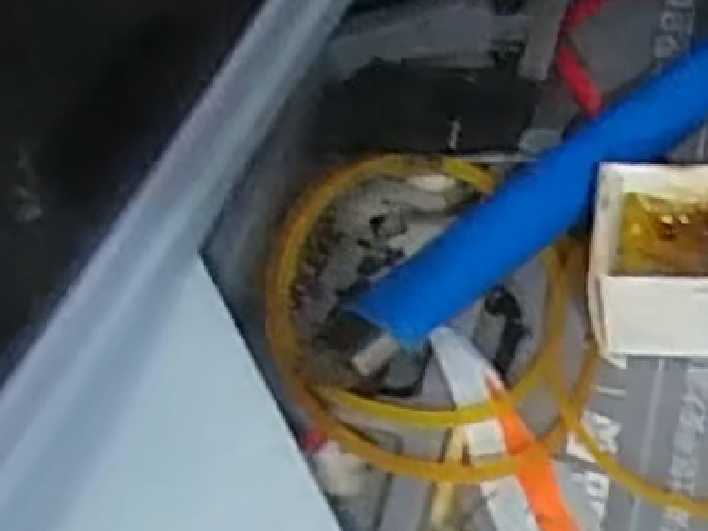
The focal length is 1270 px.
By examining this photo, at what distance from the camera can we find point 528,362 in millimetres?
178

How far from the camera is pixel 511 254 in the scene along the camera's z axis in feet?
0.588

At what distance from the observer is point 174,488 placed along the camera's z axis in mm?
152

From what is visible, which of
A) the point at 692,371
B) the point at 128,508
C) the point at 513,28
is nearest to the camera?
the point at 128,508

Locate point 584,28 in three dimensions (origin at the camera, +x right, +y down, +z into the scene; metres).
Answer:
(0.040, -0.041, 0.218)

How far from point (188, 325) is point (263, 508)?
0.026 m

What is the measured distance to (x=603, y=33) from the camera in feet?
0.715

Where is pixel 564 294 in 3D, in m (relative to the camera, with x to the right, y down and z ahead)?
(0.031, 0.004, 0.185)

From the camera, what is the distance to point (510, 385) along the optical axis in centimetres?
17.4

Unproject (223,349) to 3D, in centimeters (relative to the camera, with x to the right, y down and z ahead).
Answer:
(-1.6, 1.1, 16.2)

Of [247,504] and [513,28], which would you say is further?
[513,28]

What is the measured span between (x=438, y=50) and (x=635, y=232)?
57mm

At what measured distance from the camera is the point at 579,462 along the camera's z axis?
167 millimetres

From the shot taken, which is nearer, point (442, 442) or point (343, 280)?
point (442, 442)

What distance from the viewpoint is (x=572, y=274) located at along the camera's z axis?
0.611 ft

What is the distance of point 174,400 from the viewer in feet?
0.516

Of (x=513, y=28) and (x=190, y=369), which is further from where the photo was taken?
(x=513, y=28)

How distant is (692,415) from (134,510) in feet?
0.246

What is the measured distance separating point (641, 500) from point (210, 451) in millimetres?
56

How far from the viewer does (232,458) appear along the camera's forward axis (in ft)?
0.508

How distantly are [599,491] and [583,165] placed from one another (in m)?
0.048

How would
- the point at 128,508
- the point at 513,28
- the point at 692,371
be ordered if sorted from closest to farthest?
the point at 128,508
the point at 692,371
the point at 513,28
